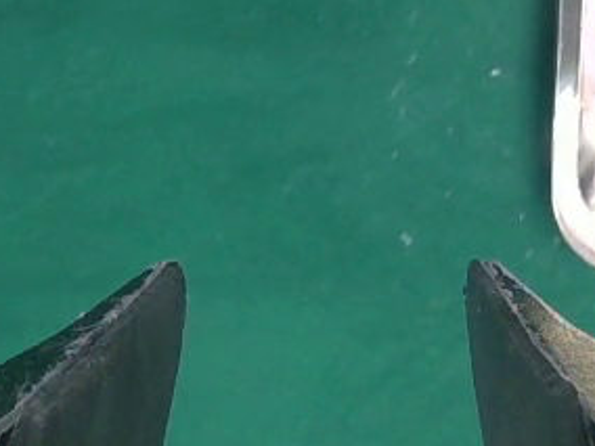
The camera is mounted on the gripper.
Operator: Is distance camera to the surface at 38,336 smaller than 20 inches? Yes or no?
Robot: yes
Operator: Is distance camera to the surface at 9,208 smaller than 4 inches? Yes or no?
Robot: no
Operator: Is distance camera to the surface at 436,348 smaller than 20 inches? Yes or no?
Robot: yes
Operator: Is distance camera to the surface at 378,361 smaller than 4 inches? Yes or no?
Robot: no
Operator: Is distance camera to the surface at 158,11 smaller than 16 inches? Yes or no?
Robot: yes
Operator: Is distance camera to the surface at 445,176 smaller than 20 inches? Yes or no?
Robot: yes
